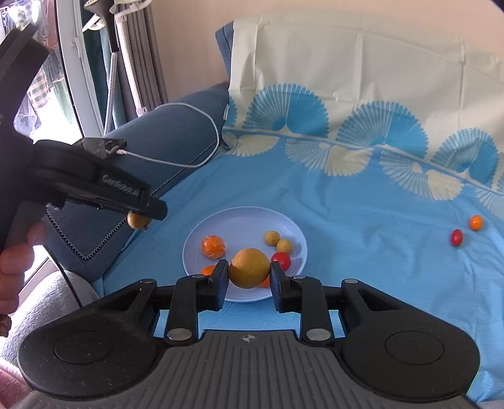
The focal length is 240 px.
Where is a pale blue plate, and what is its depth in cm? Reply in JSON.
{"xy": [242, 227], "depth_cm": 41.9}
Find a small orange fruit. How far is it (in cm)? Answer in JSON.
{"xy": [212, 244], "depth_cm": 36.1}
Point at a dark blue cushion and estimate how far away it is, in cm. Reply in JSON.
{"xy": [86, 238], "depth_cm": 32.9}
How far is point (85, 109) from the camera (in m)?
0.867
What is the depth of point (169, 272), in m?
0.358
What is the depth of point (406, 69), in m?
0.441
